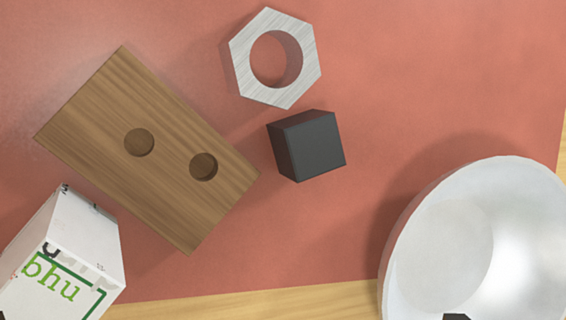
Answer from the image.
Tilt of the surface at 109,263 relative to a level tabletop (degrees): 90 degrees
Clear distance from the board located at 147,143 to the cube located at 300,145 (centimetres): 1.2 cm
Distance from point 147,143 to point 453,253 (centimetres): 18.7 cm
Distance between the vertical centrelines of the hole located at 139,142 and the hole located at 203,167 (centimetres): 2.9 cm
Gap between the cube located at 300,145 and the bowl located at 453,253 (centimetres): 3.8 cm
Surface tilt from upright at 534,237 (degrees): 39 degrees
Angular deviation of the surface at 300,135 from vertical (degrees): 90 degrees
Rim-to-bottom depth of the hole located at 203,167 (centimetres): 0.9 cm
